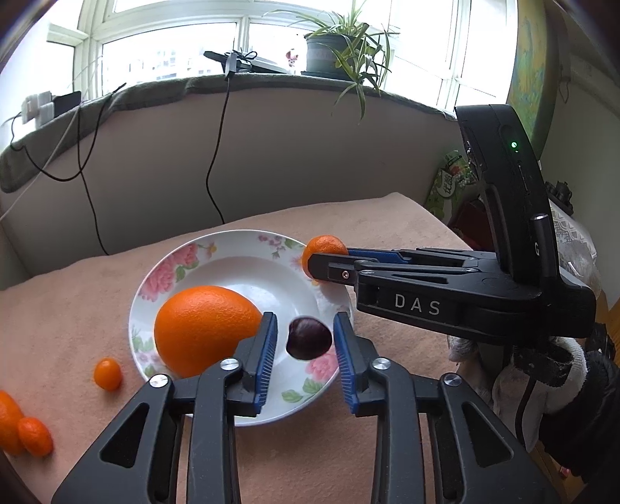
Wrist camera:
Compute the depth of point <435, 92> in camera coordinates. 136.0 cm
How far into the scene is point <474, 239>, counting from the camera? 66.2 cm
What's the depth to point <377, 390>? 6.7 cm
